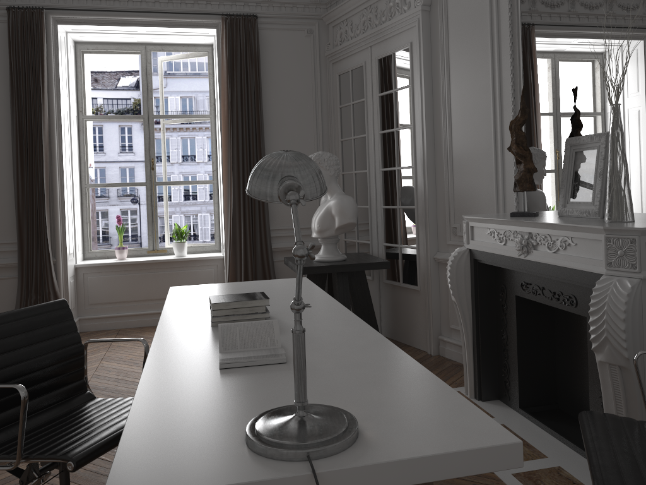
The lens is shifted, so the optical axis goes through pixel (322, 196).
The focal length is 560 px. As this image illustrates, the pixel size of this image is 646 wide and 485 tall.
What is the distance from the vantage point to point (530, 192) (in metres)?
3.47

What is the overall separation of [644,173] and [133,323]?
489cm

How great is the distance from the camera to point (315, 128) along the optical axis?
5819 mm

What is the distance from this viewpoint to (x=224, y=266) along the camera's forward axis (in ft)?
18.9

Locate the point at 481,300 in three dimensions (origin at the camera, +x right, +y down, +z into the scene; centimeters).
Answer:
(97, 64, 342)

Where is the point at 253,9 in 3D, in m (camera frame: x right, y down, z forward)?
(-0.71, -1.91, 5.66)

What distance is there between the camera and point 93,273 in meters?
5.69

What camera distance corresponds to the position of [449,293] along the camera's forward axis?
4.31 m

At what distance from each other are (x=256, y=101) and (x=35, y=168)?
2.15 meters

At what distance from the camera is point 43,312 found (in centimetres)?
220

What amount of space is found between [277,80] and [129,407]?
417 cm

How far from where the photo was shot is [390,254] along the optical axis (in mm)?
4927

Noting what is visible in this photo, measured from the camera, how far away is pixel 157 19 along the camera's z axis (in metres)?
5.46

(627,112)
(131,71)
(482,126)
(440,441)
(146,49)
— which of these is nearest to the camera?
(440,441)

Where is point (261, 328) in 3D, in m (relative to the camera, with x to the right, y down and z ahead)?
(-0.23, 0.49, 2.08)

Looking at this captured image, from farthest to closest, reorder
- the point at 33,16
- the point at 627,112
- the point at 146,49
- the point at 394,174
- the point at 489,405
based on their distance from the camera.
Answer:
the point at 146,49 > the point at 33,16 > the point at 394,174 > the point at 489,405 > the point at 627,112

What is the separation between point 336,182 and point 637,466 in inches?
133

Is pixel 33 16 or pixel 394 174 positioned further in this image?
pixel 33 16

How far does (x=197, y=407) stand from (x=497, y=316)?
7.77 ft

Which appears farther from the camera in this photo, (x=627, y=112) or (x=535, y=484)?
(x=627, y=112)

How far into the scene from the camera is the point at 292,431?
1.27 m

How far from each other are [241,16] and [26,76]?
6.82 ft

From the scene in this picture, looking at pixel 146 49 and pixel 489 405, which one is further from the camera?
pixel 146 49
